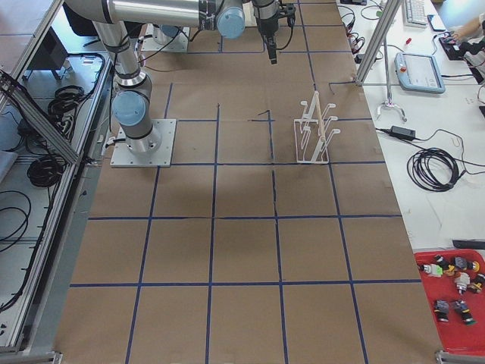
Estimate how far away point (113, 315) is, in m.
0.901
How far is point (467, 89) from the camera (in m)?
1.483
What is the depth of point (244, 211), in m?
1.076
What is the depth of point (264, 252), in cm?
99.8
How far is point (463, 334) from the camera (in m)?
0.921
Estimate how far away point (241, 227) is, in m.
1.042
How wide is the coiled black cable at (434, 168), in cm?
20.2
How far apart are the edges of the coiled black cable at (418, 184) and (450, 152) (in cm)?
22.6
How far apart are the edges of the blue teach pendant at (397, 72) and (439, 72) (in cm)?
22.7
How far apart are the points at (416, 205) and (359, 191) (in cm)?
26.5
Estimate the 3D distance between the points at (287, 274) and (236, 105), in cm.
79.9
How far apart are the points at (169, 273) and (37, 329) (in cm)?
123.9
